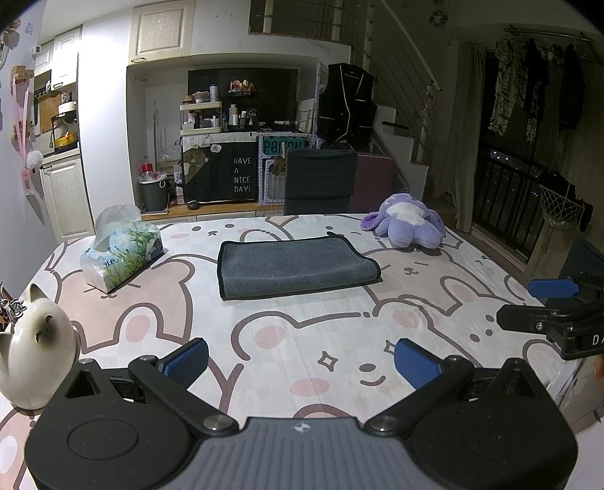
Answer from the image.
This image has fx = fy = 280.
The dark grey towel located at (295, 267) is how far from the camera? Reply in plain English. -> The camera is 0.55 m from the dark grey towel located at (295, 267).
The tissue pack located at (121, 256) nearer to the lens than the dark chair located at (319, 181)? Reply YES or NO. -> YES
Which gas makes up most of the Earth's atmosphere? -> Nitrogen makes up most of the Earth's atmosphere.
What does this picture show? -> A gripper faces a table covered with a cartoon-print cloth holding a folded cloth, a soft toy, a tissue pack and a white ornament, with a kitchen area and a staircase behind.
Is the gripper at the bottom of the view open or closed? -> It is open.
Which is at a greater distance from the camera, the purple plush toy located at (405, 225) or the spot at (288, 82)? Reply in plain English. -> The farther one is the spot at (288, 82).
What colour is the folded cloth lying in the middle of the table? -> The folded cloth is dark grey with a black edge.
